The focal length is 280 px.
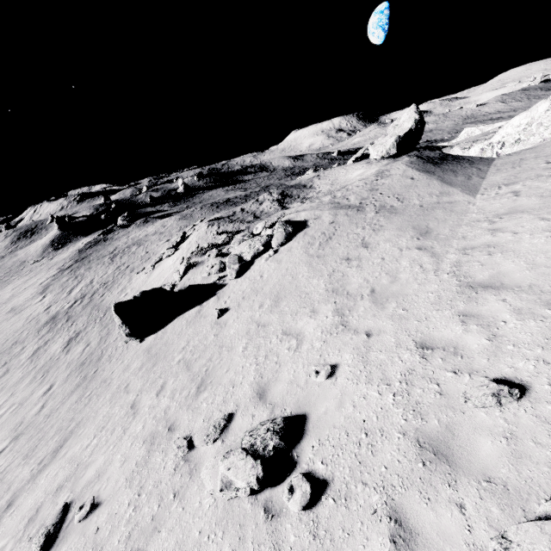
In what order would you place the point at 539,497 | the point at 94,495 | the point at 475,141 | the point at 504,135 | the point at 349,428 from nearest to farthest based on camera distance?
the point at 539,497 < the point at 349,428 < the point at 94,495 < the point at 504,135 < the point at 475,141

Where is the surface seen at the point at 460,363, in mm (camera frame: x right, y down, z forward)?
(3346, 1599, 4992)

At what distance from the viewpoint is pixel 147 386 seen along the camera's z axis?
404 inches

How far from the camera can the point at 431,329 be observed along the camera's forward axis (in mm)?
6078

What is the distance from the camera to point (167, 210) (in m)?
70.5

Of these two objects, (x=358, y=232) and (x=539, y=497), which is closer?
(x=539, y=497)

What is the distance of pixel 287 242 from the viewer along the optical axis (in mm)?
14844

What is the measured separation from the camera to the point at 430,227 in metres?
10.3

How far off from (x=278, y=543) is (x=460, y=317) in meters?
5.33

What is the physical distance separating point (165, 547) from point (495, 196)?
1400 centimetres

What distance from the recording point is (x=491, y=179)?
39.8 ft

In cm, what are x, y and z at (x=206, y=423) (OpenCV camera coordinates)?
(-181, 385, 718)

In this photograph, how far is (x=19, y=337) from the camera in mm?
24547

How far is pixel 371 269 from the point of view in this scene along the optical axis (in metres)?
9.62

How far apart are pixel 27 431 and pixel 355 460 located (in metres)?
15.1

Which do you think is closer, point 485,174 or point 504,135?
point 485,174

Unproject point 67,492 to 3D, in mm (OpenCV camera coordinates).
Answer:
(-5687, 5922, 7535)

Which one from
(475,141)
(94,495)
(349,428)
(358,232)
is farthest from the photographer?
(475,141)

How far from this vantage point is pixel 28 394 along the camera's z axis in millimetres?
15516

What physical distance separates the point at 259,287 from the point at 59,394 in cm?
1157

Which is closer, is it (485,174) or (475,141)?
(485,174)

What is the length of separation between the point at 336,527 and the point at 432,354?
3.42m

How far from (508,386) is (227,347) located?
7883 mm
